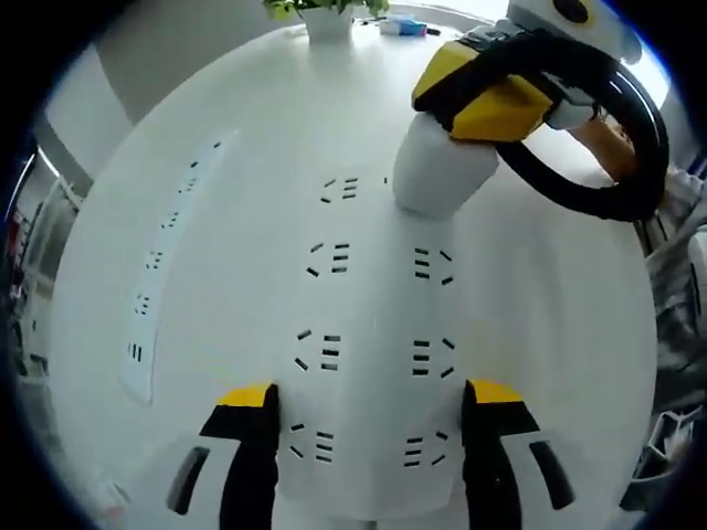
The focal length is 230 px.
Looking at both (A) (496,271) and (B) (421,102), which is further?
(A) (496,271)

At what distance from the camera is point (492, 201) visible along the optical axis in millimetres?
165

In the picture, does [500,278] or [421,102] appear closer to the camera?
[421,102]

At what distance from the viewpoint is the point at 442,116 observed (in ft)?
0.209

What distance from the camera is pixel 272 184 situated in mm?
174

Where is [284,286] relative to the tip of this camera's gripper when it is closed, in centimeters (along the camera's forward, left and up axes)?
(1.1, 4.6, 4.6)

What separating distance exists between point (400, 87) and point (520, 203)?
0.227m

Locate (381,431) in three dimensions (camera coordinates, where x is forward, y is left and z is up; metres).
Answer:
(0.092, -0.008, -0.071)

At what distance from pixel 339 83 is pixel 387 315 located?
330 millimetres

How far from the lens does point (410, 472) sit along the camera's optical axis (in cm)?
8.3

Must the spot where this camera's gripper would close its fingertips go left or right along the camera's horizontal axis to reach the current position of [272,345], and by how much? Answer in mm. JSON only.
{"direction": "left", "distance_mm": 52}

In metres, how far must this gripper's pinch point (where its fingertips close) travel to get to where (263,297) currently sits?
0.074

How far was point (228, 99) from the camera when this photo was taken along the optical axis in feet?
0.843

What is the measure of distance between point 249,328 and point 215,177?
0.528ft

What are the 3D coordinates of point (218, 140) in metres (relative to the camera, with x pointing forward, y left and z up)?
(0.208, 0.179, 0.169)

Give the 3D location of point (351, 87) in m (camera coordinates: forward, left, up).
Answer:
(0.239, 0.017, 0.260)

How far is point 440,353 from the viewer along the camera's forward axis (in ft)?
0.350

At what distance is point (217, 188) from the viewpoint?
0.177 m

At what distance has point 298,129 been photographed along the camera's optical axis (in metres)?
0.202

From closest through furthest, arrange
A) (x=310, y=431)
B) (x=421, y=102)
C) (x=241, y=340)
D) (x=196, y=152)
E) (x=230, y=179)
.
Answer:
(x=421, y=102)
(x=310, y=431)
(x=241, y=340)
(x=230, y=179)
(x=196, y=152)

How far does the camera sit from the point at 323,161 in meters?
0.179

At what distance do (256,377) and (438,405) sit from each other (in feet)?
0.335

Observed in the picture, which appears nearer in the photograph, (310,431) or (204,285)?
(310,431)

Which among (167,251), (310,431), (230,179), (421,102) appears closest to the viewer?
(421,102)

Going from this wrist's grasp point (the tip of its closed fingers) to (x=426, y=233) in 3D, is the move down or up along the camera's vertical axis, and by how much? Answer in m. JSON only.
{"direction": "up", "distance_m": 0.077}

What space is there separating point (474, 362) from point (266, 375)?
0.123 meters

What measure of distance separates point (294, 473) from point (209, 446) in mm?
57
